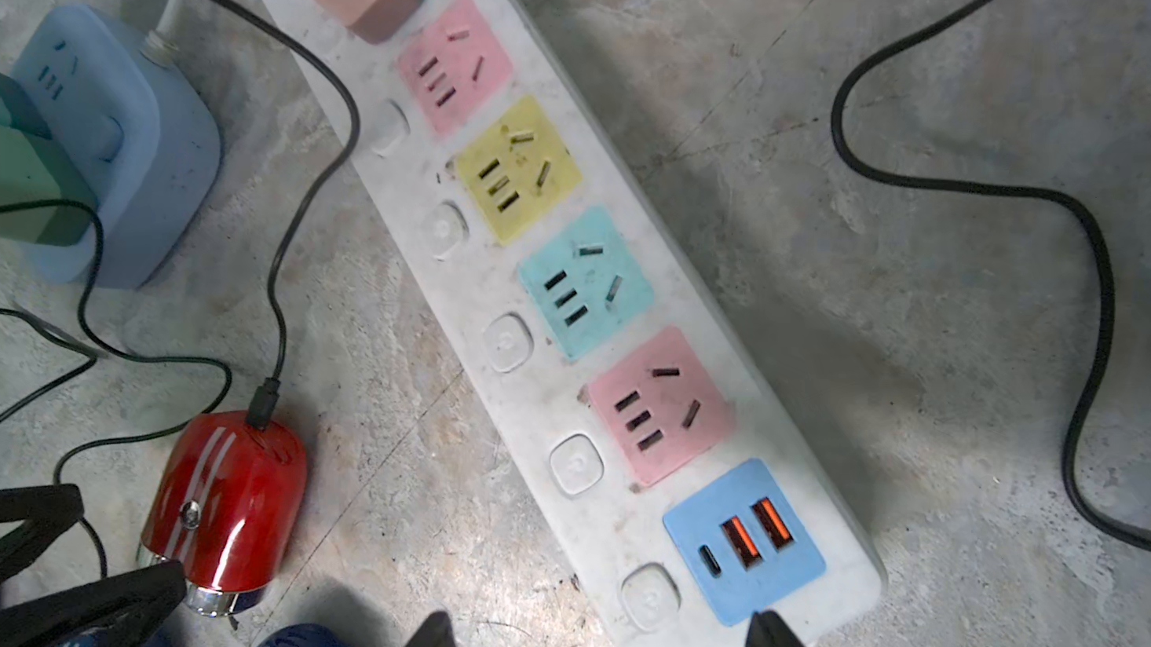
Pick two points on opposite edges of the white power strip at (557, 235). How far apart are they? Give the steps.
Physical size ≈ 7.8 cm
Edges: (430, 309), (640, 189)
Size in the image = √((640 − 430)² + (309 − 189)²) = 242 px
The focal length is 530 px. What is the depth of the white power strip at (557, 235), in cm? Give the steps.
Distance from the camera = focal length × physical size ÷ size in the image = 530 × 7.8 ÷ 242 = 17.1 cm
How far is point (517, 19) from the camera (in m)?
0.175
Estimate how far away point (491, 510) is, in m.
0.202
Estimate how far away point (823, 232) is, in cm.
17.6
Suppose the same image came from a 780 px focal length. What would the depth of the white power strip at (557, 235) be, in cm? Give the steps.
Distance from the camera = focal length × physical size ÷ size in the image = 780 × 7.8 ÷ 242 = 25.1 cm
